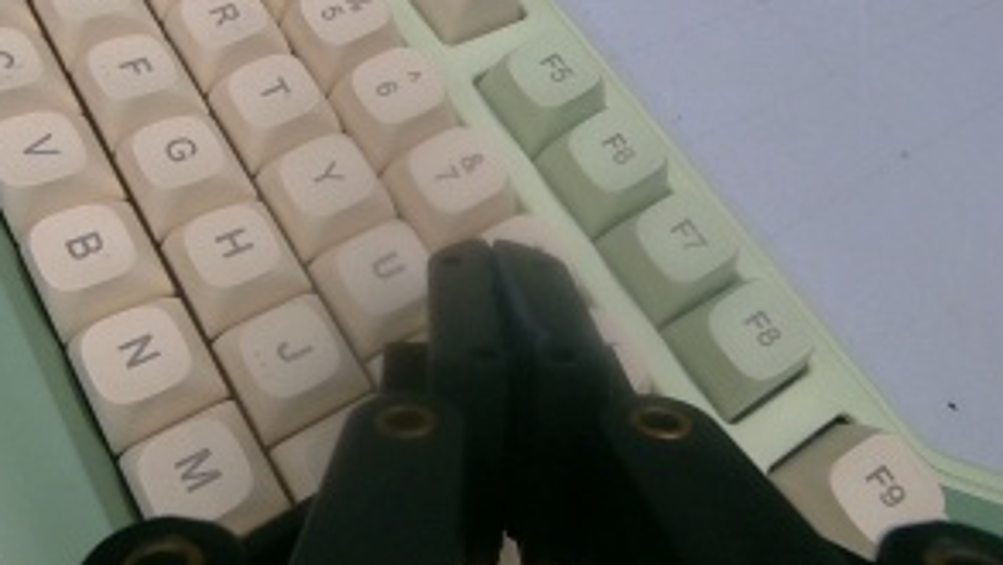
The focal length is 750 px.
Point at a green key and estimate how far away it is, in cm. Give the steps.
Location: (539, 87)
Edge pixels: (504, 119), (589, 55)
Span in the image = √((589 - 504)² + (119 - 55)²) = 106 px
Physical span ≈ 1.9 cm
Depth = focal length · physical span / span in the image = 750 · 1.9 / 106 = 13.4 cm
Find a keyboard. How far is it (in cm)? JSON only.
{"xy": [135, 104], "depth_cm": 12.1}
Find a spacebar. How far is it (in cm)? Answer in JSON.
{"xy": [35, 477], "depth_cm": 9.6}
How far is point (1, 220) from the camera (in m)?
0.115
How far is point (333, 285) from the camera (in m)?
0.116
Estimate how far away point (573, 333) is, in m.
0.084
